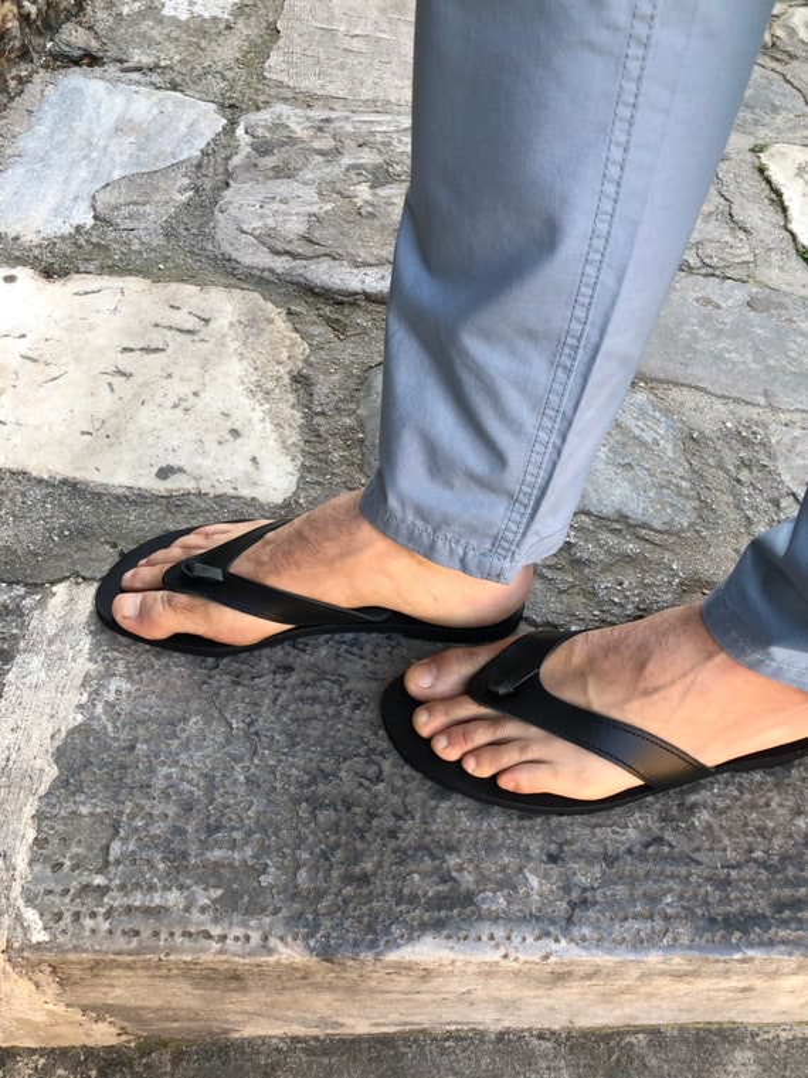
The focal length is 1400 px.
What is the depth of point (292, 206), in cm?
130.8
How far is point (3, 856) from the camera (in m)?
0.801
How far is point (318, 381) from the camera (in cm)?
113.4
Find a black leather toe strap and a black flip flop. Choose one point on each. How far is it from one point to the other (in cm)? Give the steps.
Black leather toe strap: at (571, 720), depth: about 85.3 cm
Black flip flop: at (270, 601), depth: about 89.4 cm
Offset across the image: about 20.0 cm
Depth offset = 89.4 - 85.3 = 4.1 cm
Distance = sqrt(offset across the image^2 + depth offset^2) = sqrt(20.0^2 + 4.1^2) = 20.4 cm
